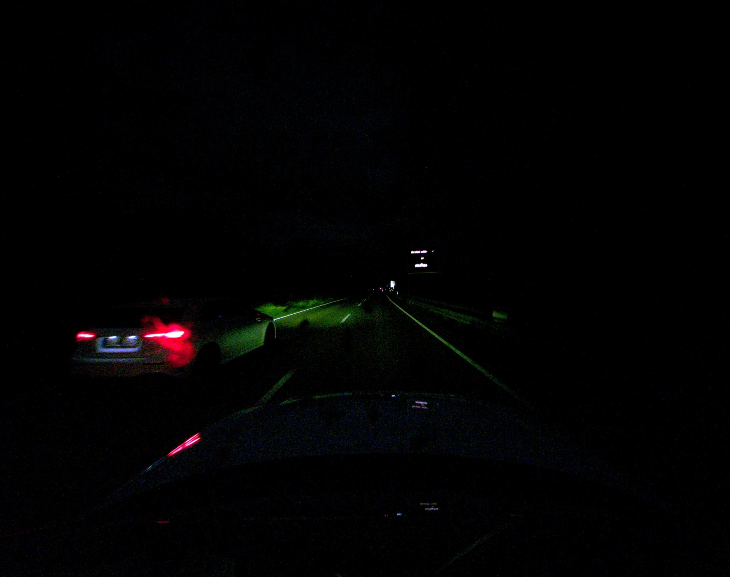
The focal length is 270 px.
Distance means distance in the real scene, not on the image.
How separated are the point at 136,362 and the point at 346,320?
33.0 feet

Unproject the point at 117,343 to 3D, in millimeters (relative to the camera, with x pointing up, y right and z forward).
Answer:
(-638, -2919, 3150)

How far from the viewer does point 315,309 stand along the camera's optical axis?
20.9 meters

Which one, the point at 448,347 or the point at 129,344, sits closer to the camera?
the point at 129,344

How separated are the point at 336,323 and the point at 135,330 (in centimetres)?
900

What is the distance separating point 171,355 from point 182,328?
18.5 inches

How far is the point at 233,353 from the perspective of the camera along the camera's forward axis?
542 cm

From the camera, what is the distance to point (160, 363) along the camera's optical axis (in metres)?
3.48

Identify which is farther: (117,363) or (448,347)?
(448,347)

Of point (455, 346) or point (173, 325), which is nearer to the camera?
point (173, 325)

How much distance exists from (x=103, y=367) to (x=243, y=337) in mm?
2811

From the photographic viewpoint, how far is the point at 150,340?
3.47m

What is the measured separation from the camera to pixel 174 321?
149 inches

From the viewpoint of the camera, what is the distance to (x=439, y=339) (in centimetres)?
810

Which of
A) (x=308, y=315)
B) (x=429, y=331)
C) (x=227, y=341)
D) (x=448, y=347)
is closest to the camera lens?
(x=227, y=341)

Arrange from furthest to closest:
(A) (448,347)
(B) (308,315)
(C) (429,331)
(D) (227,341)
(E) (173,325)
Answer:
(B) (308,315), (C) (429,331), (A) (448,347), (D) (227,341), (E) (173,325)

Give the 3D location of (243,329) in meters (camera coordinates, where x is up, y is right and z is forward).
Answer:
(-0.88, -2.66, 5.72)

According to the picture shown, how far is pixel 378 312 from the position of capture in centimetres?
1782

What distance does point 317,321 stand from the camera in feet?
42.8

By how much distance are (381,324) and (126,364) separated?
9.17m

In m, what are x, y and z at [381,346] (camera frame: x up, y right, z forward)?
(-1.55, 0.30, 7.15)

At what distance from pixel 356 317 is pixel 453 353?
8741 mm

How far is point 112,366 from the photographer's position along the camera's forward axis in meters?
3.01
